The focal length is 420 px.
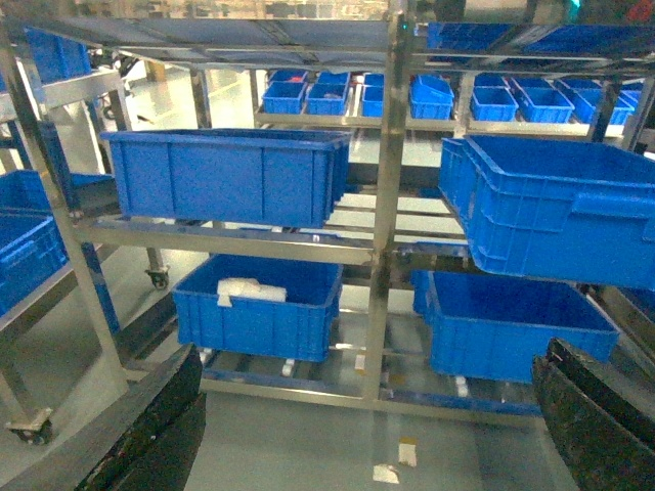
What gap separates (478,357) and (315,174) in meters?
0.625

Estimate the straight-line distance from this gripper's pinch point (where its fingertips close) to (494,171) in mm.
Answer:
577

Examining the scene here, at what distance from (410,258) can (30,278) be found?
1031 mm

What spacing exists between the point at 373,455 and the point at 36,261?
1.080 meters

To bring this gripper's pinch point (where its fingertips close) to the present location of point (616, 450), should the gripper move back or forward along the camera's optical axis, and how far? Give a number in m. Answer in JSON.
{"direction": "back", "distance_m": 0.027}

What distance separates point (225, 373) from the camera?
1.055 metres

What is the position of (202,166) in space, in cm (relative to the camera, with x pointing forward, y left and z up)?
(81.9, 27.0, 18.0)

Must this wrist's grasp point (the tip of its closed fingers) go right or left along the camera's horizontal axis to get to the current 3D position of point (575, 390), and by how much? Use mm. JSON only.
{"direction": "right", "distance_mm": 40}

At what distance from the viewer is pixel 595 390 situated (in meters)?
0.082

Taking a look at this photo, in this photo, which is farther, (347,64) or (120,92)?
(120,92)

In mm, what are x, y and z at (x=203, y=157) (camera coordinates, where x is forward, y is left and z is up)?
(811, 265, 197)

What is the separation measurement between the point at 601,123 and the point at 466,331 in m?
0.820

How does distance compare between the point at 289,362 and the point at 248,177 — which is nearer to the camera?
the point at 248,177

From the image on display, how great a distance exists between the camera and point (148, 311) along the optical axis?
1220 millimetres

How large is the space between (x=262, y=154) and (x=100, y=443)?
0.766 metres

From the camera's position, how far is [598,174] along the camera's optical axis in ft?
3.098

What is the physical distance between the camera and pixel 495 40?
0.784 m

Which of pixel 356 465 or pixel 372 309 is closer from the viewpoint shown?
pixel 372 309

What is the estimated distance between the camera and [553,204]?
0.595 m

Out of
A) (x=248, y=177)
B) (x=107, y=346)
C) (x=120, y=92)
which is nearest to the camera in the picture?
(x=248, y=177)

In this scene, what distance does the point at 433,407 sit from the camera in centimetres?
97.6

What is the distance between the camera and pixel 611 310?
1.387 m

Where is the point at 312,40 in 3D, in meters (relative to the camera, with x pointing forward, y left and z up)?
(0.796, 0.049, 0.421)

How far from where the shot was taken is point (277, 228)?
2.841ft

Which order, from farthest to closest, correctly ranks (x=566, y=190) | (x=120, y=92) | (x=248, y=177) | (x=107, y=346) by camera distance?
(x=120, y=92) → (x=107, y=346) → (x=248, y=177) → (x=566, y=190)

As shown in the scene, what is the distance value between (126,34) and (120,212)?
36.4 cm

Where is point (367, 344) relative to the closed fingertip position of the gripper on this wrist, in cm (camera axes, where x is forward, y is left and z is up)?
(80.0, -5.7, -16.9)
